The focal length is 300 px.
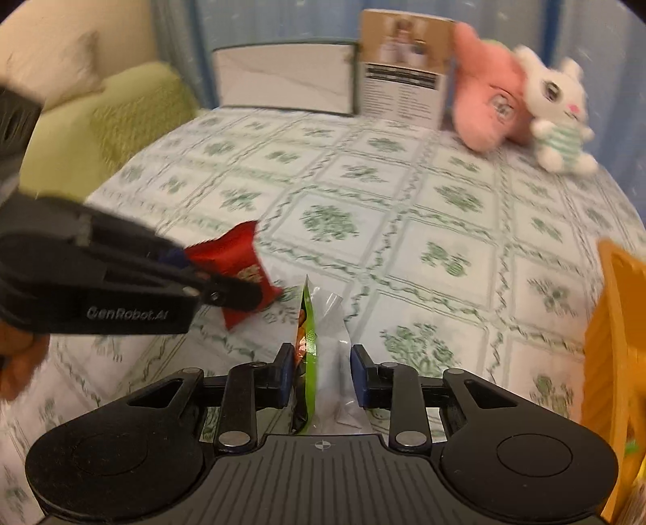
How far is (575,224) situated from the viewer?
0.242 m

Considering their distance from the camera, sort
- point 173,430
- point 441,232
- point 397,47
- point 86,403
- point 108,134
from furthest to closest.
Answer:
point 108,134, point 397,47, point 441,232, point 86,403, point 173,430

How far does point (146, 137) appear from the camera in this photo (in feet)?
2.895

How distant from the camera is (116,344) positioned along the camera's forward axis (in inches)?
6.86

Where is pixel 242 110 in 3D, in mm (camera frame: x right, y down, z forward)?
(-140, -303, 466)

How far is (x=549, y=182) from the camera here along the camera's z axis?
29.9 cm

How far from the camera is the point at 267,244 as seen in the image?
0.234 meters

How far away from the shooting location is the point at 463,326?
17.7 cm

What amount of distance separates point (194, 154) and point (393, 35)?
1.062ft

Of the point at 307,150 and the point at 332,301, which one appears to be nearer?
the point at 332,301

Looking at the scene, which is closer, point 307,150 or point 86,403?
point 86,403

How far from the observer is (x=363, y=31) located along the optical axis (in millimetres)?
326

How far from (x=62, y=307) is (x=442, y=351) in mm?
182

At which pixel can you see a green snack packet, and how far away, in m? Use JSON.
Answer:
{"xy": [309, 343], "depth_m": 0.128}

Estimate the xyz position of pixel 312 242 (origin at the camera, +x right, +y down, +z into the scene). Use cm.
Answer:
(-0.7, -2.9, 23.3)

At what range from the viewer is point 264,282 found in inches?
7.13

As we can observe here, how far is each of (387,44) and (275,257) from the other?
35.8cm

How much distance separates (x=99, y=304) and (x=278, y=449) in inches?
2.62
